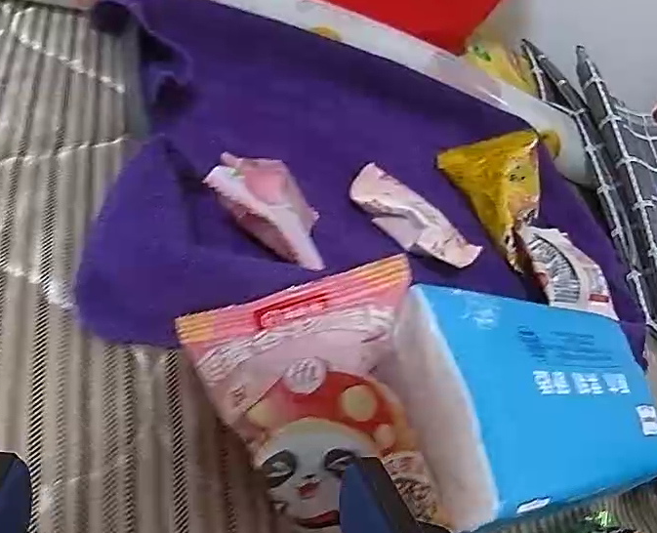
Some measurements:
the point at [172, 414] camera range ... 19.2 centimeters
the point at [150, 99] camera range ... 24.4 centimeters
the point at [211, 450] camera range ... 19.2 centimeters
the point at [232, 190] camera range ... 21.5 centimeters
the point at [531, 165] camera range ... 36.3 centimeters
